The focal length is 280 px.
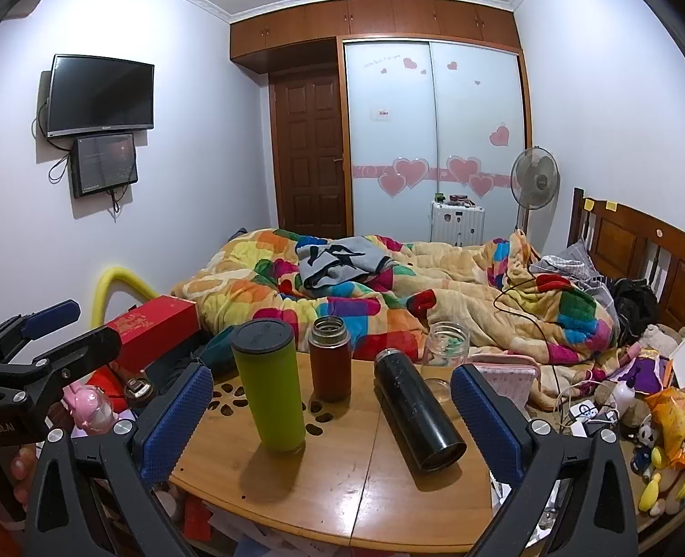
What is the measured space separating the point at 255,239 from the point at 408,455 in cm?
114.7

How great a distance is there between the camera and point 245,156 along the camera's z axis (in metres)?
2.447

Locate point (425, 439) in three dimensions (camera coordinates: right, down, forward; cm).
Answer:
(9.9, 18.5, 28.0)

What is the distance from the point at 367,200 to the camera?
90.48 inches

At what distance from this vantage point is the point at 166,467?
0.066 m

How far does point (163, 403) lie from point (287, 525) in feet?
0.870

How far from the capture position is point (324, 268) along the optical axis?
96.8 centimetres

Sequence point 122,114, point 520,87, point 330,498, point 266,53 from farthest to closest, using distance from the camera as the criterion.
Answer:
point 266,53
point 520,87
point 122,114
point 330,498

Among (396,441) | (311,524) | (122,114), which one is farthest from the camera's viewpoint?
(122,114)

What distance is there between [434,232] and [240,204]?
1736mm

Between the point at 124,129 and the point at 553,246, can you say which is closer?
the point at 124,129

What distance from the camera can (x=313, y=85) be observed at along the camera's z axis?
2.456 metres

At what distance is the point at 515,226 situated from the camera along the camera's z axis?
2.061 meters

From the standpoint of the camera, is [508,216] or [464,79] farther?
[508,216]

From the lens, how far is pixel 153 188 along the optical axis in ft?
4.548

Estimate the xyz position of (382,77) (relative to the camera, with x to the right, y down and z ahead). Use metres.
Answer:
(0.343, -1.623, 1.850)

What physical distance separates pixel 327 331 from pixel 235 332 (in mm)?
142

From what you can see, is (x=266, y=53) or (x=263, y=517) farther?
(x=266, y=53)

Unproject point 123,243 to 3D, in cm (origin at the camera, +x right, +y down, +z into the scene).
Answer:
(-119.1, -20.3, 120.1)

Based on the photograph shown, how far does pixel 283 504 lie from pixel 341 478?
0.079 metres

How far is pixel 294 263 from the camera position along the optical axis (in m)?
1.249

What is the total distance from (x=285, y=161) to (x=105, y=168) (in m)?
2.117

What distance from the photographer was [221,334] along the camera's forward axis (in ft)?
1.556
